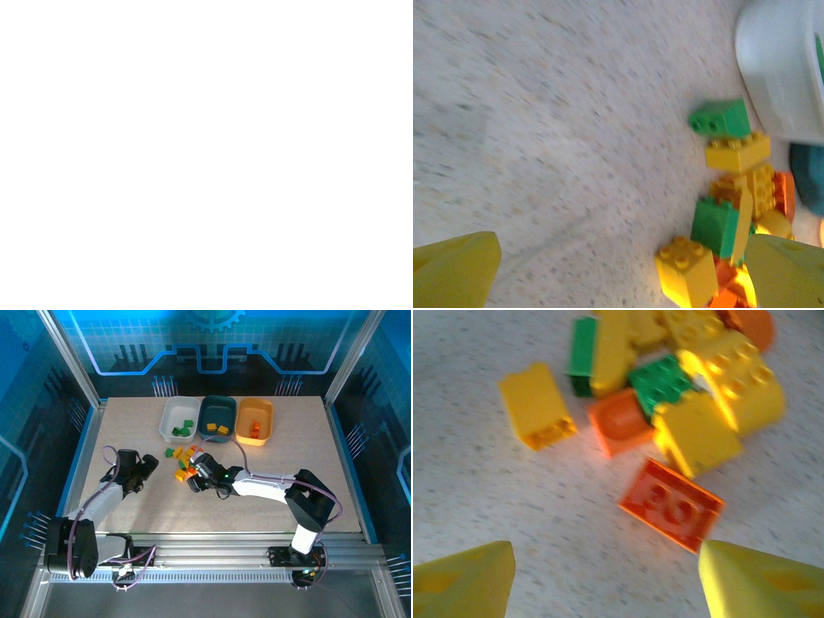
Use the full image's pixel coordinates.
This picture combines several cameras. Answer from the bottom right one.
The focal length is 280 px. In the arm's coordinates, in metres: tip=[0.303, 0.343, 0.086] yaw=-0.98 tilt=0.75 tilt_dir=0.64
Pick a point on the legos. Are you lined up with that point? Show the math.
Legos: pixel (671, 401)
Spot straight below the gripper: (611, 545)
Gap right in the image ≈ 0.037 m
Gap up in the image ≈ 0.081 m
Image right, in the arm's axes = (cos(yaw), sin(yaw)) = (cos(-0.98), sin(-0.98)) = (0.557, -0.830)
Image up, in the arm's axes = (-sin(yaw), cos(yaw)) = (0.830, 0.557)
Move = gap right · image right + gap up · image up = 0.037 · (0.557, -0.830) + 0.081 · (0.830, 0.557) = (0.088, 0.014) m
Target = tip + move = (0.303, 0.343) + (0.088, 0.014) = (0.391, 0.357) m
Length of the move = √(0.088² + 0.014²) = 0.089 m
Lined up (within 0.02 m)? 0.089 ≥ 0.02, so no
